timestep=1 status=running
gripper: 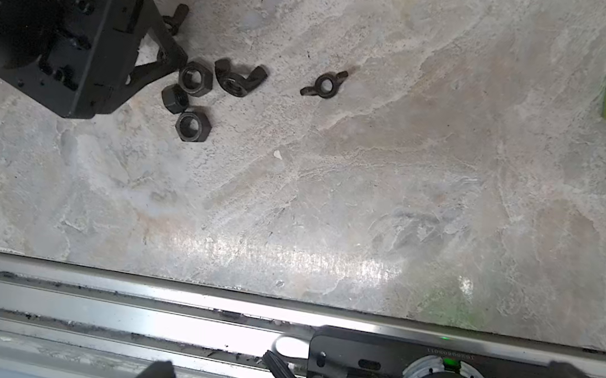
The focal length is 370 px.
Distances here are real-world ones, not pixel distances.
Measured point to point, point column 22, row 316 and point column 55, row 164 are 13 centimeters apart.
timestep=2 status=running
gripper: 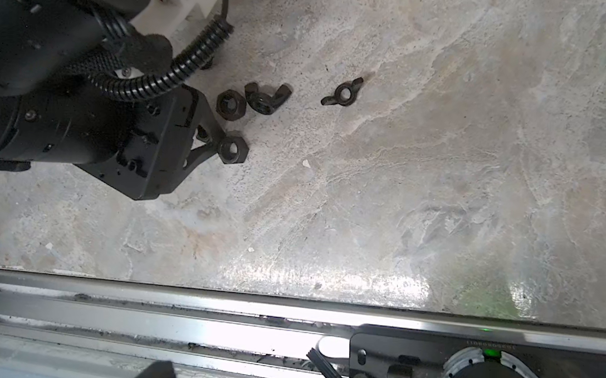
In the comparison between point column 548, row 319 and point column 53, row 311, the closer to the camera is point column 548, row 319.
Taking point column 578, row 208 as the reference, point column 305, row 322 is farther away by 9 centimeters.
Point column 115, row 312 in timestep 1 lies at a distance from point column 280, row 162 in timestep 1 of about 18 centimeters.
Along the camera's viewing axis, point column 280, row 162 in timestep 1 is 28 centimeters out.
